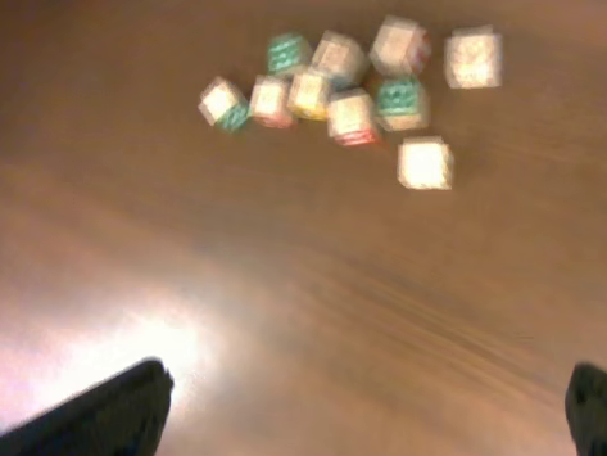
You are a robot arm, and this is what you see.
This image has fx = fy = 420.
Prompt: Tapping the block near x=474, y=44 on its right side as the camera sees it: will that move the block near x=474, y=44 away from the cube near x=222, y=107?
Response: no

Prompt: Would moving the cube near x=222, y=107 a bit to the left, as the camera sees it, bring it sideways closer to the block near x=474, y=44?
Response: no

